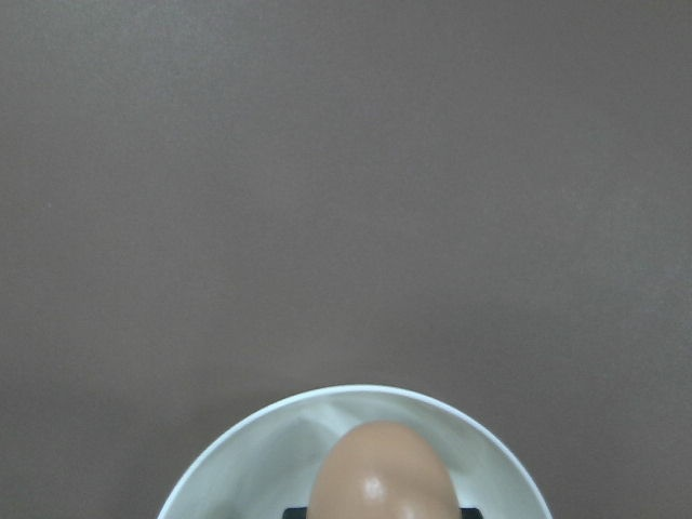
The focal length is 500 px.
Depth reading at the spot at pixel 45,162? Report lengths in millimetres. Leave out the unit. 187
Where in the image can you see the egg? 377,476
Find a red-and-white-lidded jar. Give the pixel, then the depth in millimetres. not in this picture
